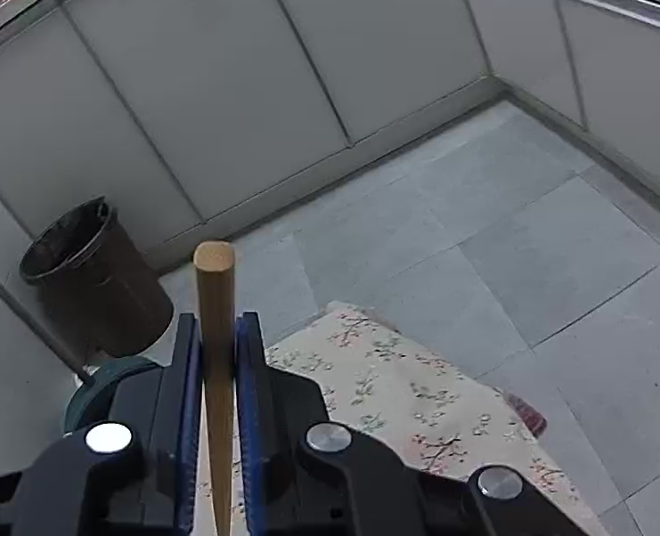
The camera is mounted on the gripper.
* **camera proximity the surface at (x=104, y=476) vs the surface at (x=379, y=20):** the surface at (x=104, y=476)
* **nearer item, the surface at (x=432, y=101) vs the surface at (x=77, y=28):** the surface at (x=77, y=28)
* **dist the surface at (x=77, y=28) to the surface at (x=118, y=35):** 89 mm
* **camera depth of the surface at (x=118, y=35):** 1016 mm
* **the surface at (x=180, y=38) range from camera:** 1057 mm
